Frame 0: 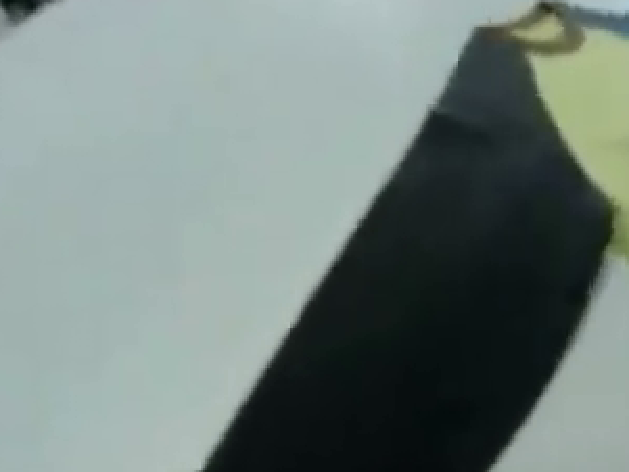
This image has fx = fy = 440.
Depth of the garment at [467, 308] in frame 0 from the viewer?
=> 0.197 m or so.
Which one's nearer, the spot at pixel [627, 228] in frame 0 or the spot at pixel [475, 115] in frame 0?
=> Closer: the spot at pixel [627, 228] in frame 0
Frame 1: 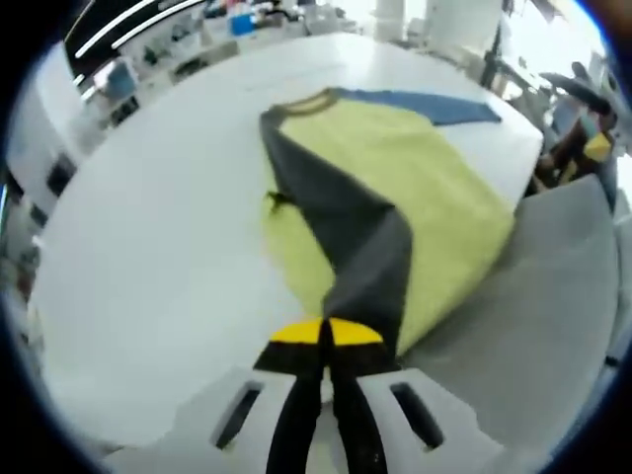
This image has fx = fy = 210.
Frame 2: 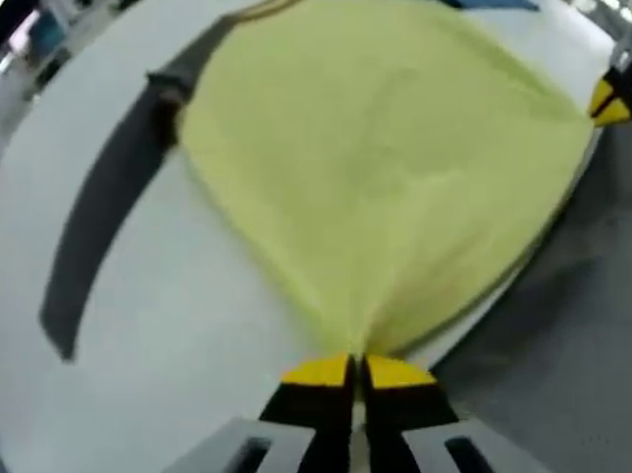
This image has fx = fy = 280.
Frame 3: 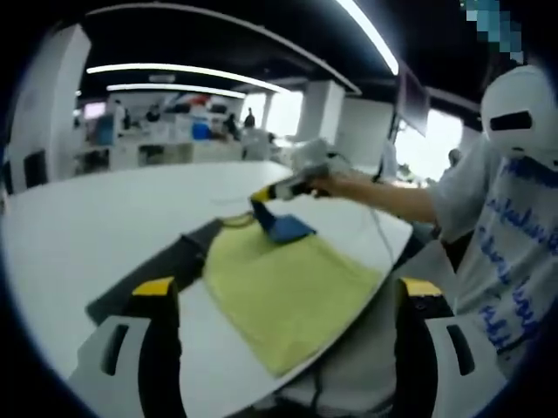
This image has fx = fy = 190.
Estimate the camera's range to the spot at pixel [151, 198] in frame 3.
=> It's about 0.560 m away.
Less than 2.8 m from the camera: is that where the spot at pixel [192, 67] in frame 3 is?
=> No.
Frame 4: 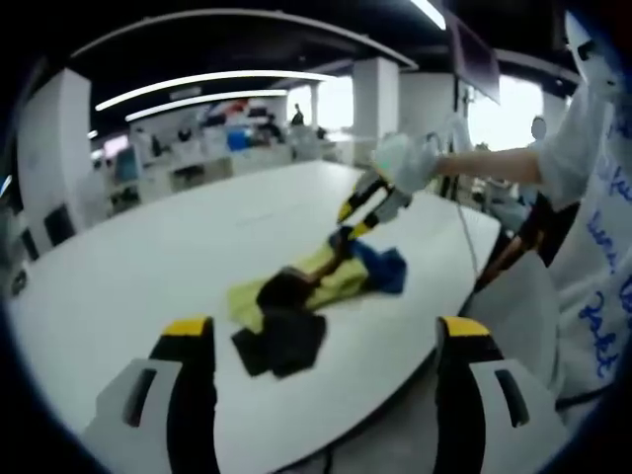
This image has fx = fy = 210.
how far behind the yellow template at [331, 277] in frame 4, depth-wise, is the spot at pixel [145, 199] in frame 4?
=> by 1.283 m
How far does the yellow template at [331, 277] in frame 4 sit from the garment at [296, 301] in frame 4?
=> Estimated: 0.076 m.
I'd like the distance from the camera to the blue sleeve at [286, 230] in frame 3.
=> Somewhere near 0.552 m.
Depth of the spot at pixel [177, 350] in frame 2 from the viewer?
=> Roughly 0.159 m from the viewpoint.
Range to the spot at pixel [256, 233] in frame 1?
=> Depth: 0.228 m.
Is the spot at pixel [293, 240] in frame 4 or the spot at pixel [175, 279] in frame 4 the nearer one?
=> Going with the spot at pixel [175, 279] in frame 4.
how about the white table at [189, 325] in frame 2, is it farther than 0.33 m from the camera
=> No.
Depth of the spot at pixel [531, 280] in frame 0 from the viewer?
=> It's about 0.200 m away.
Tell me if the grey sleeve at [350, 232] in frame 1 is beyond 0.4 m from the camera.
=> No.
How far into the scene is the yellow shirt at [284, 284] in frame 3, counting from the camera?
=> The yellow shirt at [284, 284] in frame 3 sits about 0.357 m away.
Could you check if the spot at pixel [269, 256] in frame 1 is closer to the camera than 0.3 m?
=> Yes.
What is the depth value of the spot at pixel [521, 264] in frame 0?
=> 0.206 m, roughly.
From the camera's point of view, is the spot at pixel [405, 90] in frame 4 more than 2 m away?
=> Yes.
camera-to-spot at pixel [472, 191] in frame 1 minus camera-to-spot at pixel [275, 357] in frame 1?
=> The spot at pixel [472, 191] in frame 1 sits 0.161 m further back.
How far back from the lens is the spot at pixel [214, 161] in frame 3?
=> 2.468 m.
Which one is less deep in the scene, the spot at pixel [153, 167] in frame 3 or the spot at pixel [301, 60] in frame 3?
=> Looks like the spot at pixel [153, 167] in frame 3.
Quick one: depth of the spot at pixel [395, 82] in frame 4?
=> About 3.660 m.
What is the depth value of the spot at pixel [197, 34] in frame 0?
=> The spot at pixel [197, 34] in frame 0 sits about 0.418 m away.
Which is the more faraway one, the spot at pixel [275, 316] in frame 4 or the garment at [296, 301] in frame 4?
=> The garment at [296, 301] in frame 4 is deeper.
